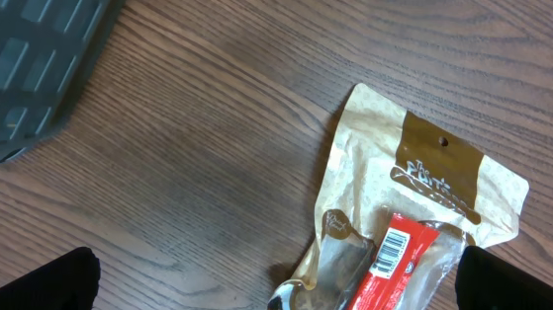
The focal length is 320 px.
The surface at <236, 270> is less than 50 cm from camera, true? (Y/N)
Y.
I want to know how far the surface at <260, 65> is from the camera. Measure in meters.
0.239 m.
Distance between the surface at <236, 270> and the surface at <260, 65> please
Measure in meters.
0.161 m.
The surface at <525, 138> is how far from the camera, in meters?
0.247 m.
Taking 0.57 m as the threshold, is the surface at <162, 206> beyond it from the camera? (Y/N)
N.
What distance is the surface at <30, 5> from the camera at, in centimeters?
13.9 cm.
